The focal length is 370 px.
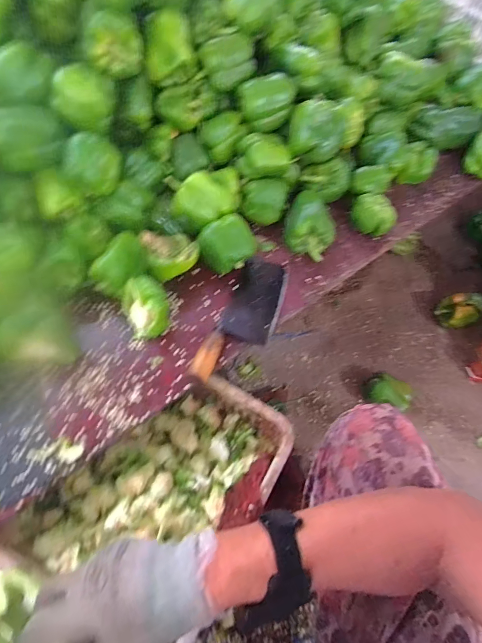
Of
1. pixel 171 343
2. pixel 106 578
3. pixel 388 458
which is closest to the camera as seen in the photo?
pixel 106 578

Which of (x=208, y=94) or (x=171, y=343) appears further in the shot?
(x=208, y=94)

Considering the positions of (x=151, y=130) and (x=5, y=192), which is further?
(x=151, y=130)

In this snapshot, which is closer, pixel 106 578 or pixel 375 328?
pixel 106 578

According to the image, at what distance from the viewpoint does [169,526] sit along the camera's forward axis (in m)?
0.525

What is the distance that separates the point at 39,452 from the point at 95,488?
0.109 m

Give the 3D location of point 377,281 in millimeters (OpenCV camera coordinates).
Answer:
(399, -118, 1073)

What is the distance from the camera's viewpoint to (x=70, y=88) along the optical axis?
594 mm

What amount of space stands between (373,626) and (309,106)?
0.759 m

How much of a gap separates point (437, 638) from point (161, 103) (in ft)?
2.712

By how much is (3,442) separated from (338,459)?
0.455m

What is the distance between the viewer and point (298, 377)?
0.940 m

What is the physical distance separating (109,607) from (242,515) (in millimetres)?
251

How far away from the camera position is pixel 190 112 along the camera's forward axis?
0.682 metres

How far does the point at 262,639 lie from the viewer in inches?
25.23

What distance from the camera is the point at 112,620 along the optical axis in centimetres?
25.9

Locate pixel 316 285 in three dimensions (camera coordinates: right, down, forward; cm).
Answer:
(14.0, -6.8, 68.4)

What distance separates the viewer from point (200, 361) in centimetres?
56.8

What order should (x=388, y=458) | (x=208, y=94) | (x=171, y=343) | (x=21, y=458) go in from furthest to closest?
(x=208, y=94), (x=171, y=343), (x=21, y=458), (x=388, y=458)

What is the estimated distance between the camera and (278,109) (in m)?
0.681

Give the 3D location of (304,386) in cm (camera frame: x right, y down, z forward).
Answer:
(16.0, 16.5, 93.2)

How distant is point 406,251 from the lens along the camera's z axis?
1.200 metres

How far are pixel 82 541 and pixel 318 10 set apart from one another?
1.035 metres
